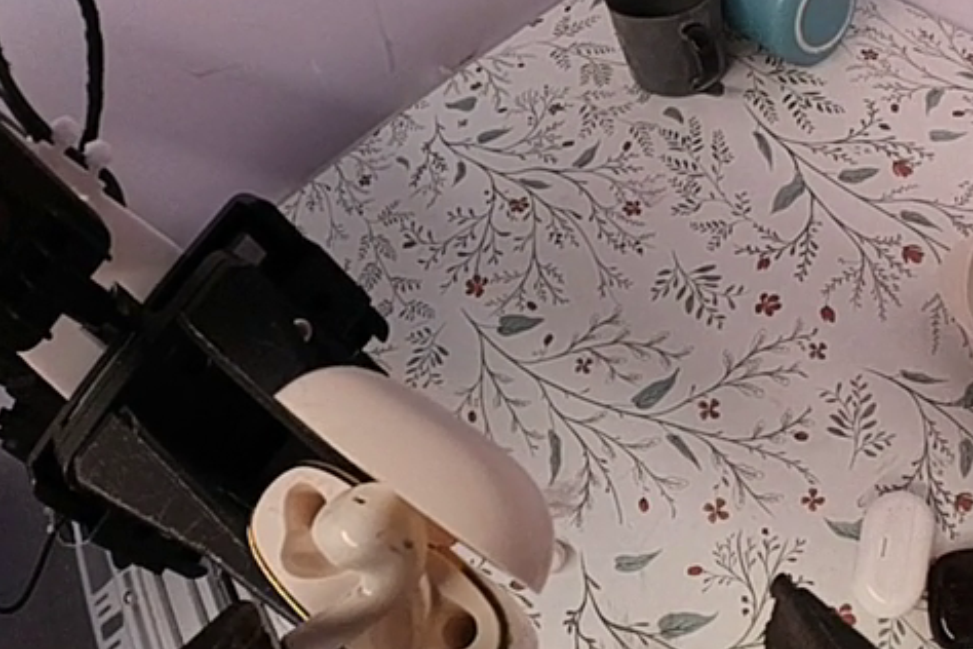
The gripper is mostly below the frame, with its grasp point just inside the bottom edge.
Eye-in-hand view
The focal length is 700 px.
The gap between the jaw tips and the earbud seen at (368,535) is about 27 millimetres.
